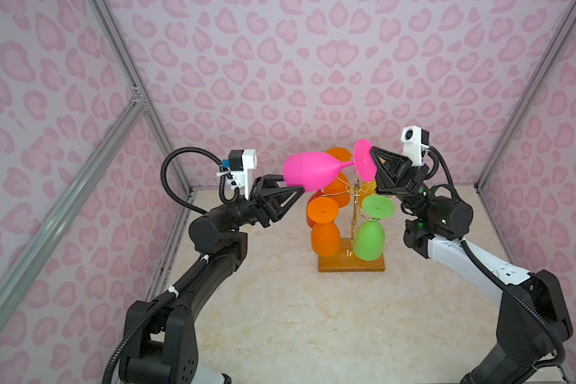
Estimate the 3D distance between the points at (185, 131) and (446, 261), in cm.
92.9
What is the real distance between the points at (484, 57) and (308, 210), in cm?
69.4
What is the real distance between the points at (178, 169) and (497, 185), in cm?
121.4
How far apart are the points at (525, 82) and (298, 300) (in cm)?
96.5
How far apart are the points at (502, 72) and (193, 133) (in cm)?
100.9
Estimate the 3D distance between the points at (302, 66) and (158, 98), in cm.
46.4
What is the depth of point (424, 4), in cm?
79.5
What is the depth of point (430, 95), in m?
0.977
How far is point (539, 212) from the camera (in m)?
0.958
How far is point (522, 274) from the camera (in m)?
0.494
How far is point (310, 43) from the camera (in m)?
0.861
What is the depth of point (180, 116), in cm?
101.8
